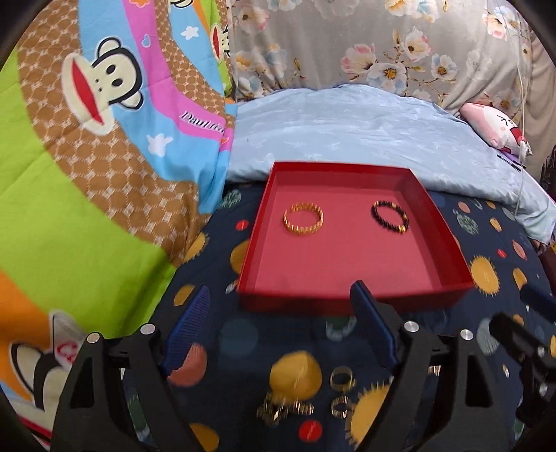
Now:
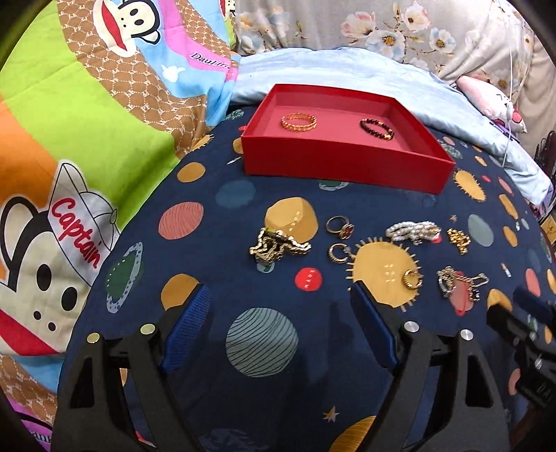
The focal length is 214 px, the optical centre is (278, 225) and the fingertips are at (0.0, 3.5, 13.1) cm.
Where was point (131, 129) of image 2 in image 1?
[116, 252]
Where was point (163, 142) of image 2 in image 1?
[153, 260]
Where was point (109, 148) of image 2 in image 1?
[97, 284]
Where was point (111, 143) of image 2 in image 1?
[97, 277]
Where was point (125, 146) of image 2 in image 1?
[113, 279]
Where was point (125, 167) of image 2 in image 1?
[118, 302]
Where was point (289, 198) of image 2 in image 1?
[293, 352]
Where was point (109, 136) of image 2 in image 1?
[93, 266]
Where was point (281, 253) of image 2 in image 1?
[286, 416]
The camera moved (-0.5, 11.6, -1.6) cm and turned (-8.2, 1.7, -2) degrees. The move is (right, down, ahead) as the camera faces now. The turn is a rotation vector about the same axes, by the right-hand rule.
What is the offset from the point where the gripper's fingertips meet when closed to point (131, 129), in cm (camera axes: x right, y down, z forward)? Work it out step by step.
Same point in image 1: (116, 252)
Lens distortion: too large to triangulate
Depth ≈ 20.2 cm
Right of the camera ≈ -18.4 cm
Down from the camera ≈ -12.1 cm
Offset = (right, down, depth) − fingertips = (-18.4, -12.1, 20.2) − (0.0, 3.5, 13.1) = (-18.4, -15.6, 7.1) cm
If I closed now, would that point be between the fingertips? no
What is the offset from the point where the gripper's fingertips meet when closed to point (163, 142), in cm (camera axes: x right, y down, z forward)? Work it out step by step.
Same point in image 1: (153, 260)
Lens distortion: too large to triangulate
Depth ≈ 23.8 cm
Right of the camera ≈ -15.2 cm
Down from the camera ≈ -11.0 cm
Offset = (right, down, depth) − fingertips = (-15.2, -11.0, 23.8) − (0.0, 3.5, 13.1) = (-15.2, -14.5, 10.7) cm
If I closed now, would that point be between the fingertips? no
